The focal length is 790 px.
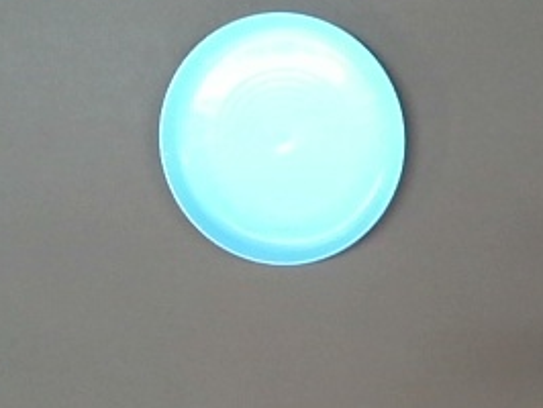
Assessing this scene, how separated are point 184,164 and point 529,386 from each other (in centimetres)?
32.2

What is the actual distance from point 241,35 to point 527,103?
217mm

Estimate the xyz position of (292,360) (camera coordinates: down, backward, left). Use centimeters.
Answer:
(12.7, -63.7, -1.8)

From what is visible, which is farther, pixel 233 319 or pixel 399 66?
pixel 233 319

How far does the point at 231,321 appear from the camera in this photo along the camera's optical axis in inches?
25.38

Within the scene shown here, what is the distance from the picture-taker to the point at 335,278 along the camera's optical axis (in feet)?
2.047

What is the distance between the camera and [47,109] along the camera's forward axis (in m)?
0.657

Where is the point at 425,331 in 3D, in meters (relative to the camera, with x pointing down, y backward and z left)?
(0.101, -0.613, -0.122)

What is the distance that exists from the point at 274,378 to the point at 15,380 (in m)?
0.223

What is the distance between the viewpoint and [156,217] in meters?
0.649

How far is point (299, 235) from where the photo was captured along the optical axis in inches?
24.43

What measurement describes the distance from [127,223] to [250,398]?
0.173 m

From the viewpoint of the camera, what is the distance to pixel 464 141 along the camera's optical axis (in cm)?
59.4

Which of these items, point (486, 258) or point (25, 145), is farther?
point (25, 145)

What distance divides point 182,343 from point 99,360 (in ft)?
0.243

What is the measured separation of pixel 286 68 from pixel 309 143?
2.26 inches

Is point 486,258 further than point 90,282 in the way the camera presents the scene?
No

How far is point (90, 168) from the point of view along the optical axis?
65.5cm

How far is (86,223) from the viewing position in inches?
26.01

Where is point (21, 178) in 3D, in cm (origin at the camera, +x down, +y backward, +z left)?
(-1.8, -66.8, 19.7)

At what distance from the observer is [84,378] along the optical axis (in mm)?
676
